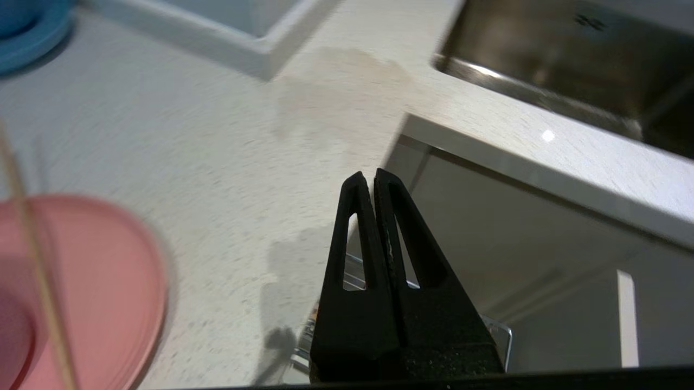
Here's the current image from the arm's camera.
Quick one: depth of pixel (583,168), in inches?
Roughly 16.7in.

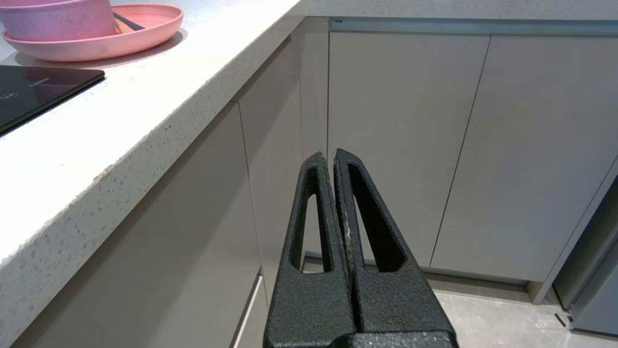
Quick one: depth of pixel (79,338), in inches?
Roughly 9.0in.

